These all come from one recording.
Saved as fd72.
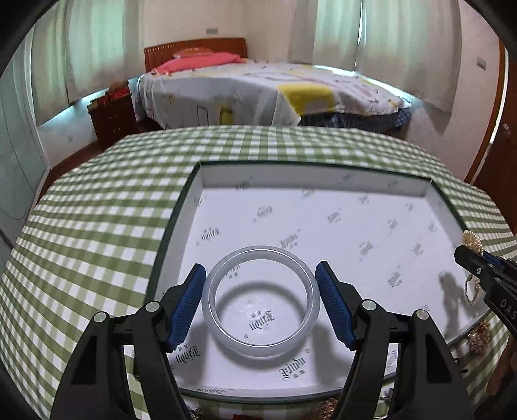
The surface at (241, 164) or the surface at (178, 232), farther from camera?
surface at (241, 164)
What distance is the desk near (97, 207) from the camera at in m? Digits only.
0.207
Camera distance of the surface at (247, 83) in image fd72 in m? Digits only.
0.464
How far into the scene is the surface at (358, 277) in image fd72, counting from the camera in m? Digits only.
0.152
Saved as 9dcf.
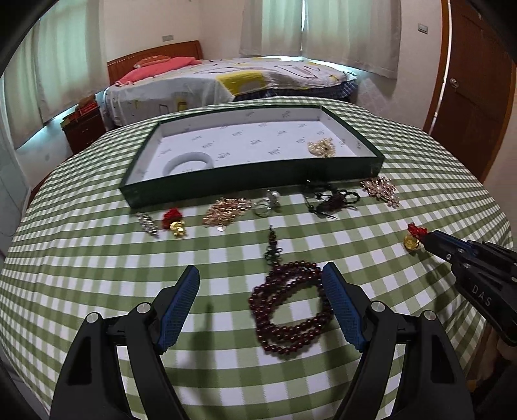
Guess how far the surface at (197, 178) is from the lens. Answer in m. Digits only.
0.192
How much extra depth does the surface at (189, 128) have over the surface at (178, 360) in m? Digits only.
0.237
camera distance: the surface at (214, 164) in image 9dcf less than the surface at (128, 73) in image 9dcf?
Yes
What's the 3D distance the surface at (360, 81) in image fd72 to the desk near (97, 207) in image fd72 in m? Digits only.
1.516
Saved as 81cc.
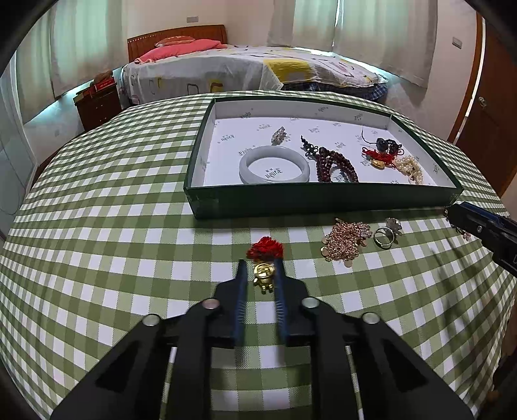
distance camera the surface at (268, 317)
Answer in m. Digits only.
0.111
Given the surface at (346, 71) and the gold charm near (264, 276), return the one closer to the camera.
gold charm near (264, 276)
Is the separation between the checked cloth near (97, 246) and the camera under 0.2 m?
Yes
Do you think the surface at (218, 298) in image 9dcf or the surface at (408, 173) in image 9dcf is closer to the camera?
surface at (218, 298) in image 9dcf
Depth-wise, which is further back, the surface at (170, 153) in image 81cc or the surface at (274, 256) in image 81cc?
surface at (170, 153) in image 81cc
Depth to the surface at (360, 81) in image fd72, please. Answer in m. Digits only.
1.008
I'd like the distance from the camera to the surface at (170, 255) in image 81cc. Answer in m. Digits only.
0.134
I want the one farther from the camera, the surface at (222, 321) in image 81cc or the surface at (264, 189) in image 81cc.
surface at (264, 189) in image 81cc
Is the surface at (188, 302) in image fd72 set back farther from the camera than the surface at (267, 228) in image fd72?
No
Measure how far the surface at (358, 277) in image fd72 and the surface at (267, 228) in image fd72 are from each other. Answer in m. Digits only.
0.095
